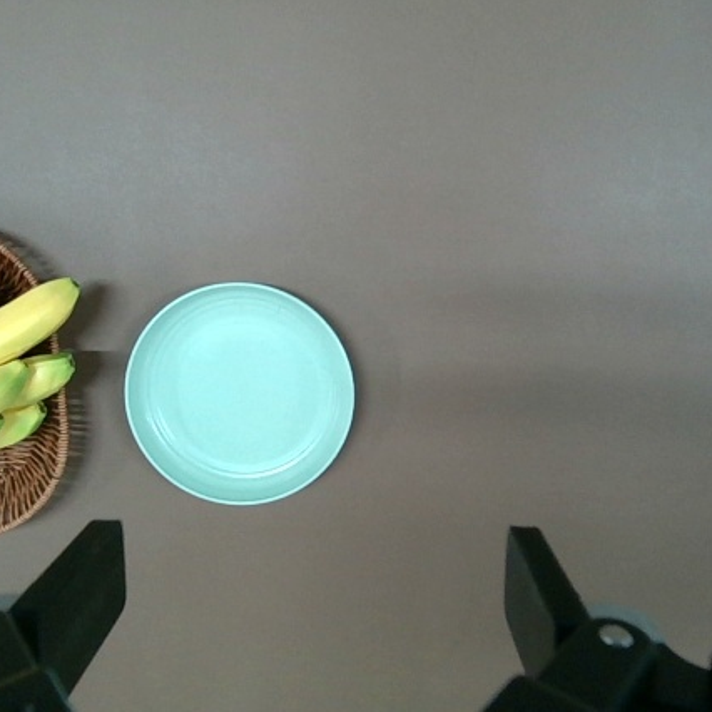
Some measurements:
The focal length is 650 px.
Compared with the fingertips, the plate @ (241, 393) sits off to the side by 9.4 centimetres left.
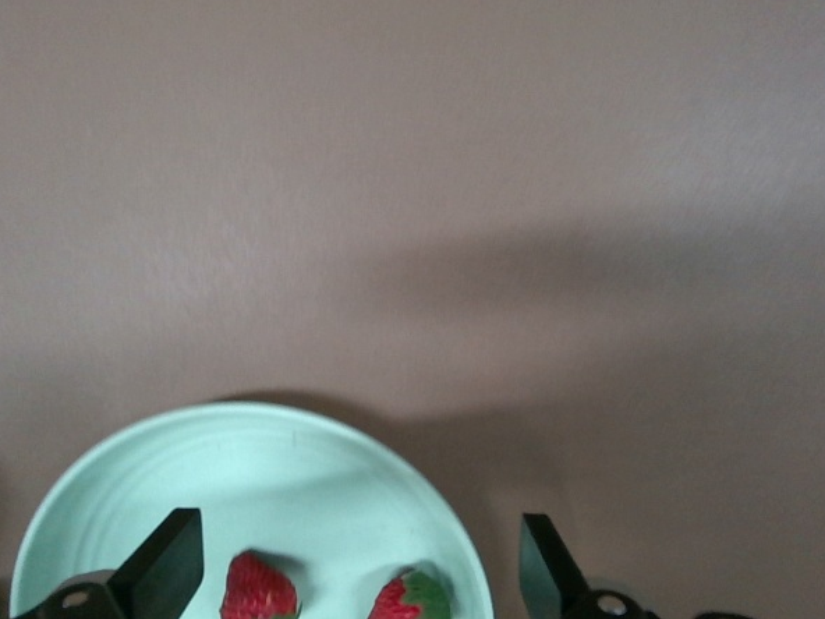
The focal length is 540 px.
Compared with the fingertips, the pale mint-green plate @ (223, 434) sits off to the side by 6.1 centimetres left.
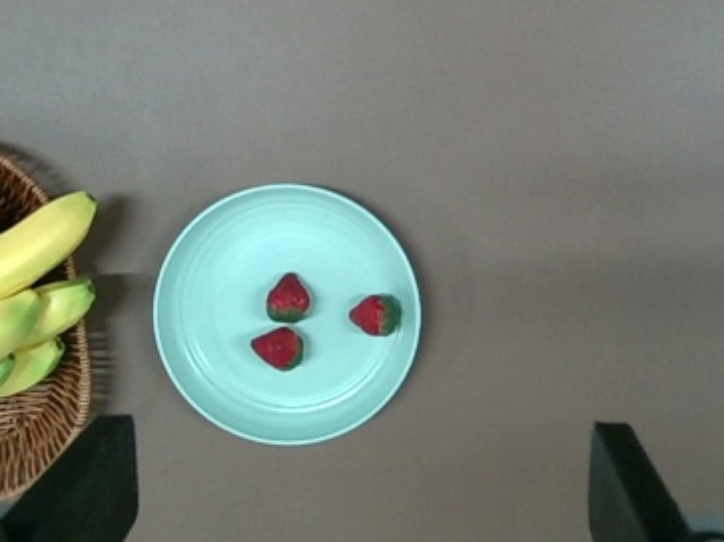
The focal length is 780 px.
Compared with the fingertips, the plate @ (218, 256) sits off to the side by 13.8 centimetres left.
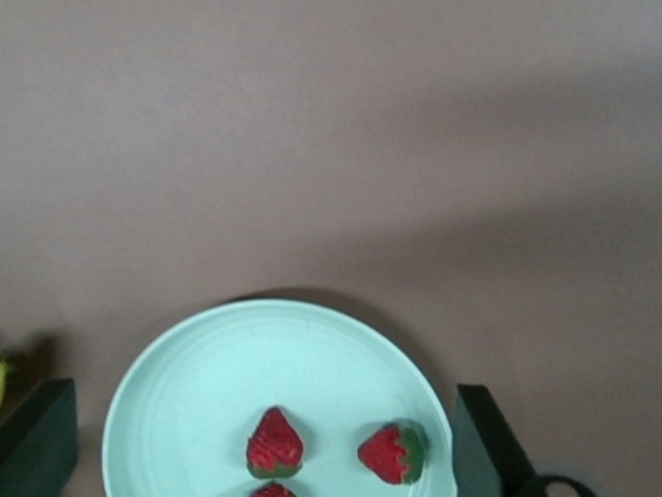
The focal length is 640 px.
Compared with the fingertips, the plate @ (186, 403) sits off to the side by 6.0 centimetres left.
